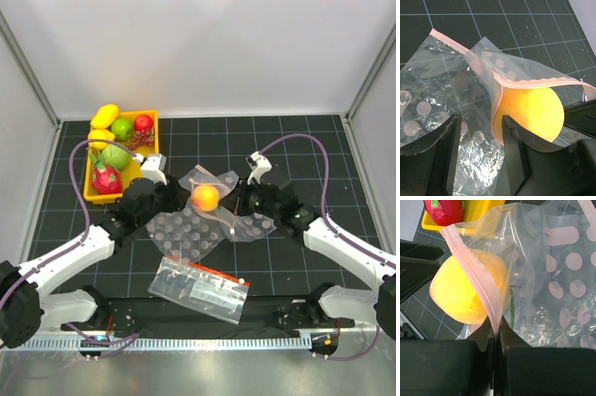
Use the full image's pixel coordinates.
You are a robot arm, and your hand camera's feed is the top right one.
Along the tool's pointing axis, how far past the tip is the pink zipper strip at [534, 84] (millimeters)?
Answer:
Roughly 29 mm.
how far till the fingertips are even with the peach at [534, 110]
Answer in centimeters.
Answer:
Roughly 0.7 cm.
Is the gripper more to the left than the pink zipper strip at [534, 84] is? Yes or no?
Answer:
Yes.
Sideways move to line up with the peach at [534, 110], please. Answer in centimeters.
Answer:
5.0 cm to the right.
